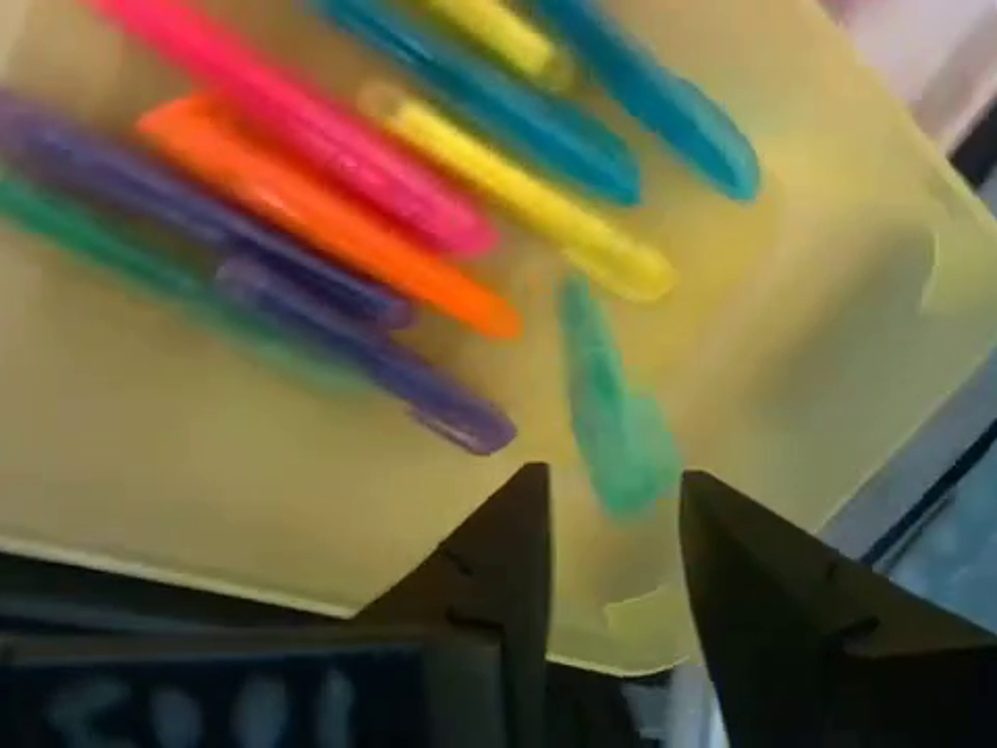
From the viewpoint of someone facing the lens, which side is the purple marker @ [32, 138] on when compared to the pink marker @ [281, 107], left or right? right
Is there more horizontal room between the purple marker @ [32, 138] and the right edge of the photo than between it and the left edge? yes
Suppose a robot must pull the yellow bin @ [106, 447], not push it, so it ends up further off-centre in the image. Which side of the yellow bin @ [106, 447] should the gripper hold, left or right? left
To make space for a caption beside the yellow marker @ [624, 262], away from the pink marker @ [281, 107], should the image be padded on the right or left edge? right
